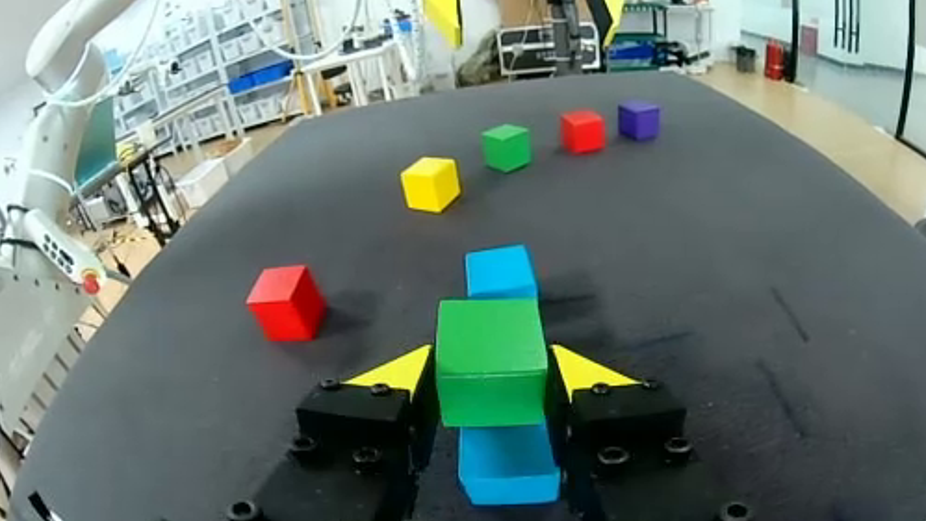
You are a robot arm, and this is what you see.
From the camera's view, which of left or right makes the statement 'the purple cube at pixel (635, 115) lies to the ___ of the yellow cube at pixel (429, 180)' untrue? left
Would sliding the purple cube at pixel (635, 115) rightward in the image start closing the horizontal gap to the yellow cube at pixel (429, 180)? no
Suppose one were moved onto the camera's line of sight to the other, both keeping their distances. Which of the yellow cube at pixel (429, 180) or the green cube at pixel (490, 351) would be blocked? the yellow cube
